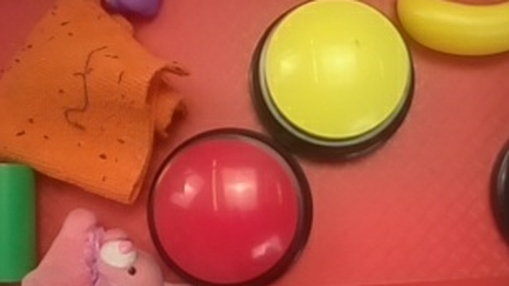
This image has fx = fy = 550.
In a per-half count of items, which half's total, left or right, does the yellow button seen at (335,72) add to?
Right
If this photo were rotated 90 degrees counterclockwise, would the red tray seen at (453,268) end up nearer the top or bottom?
Top
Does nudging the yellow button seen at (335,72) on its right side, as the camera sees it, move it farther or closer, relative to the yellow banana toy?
Farther
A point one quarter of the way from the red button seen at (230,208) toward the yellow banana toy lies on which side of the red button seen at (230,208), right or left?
Right
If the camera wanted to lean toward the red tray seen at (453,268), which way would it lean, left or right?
Right
